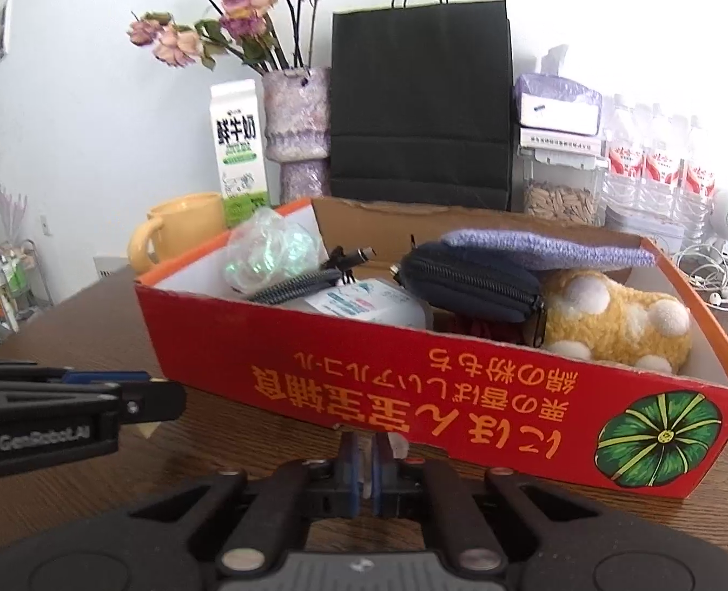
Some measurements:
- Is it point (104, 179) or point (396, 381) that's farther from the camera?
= point (104, 179)
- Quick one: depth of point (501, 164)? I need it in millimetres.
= 474
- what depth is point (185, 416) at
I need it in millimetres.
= 214
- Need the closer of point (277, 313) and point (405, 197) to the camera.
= point (277, 313)
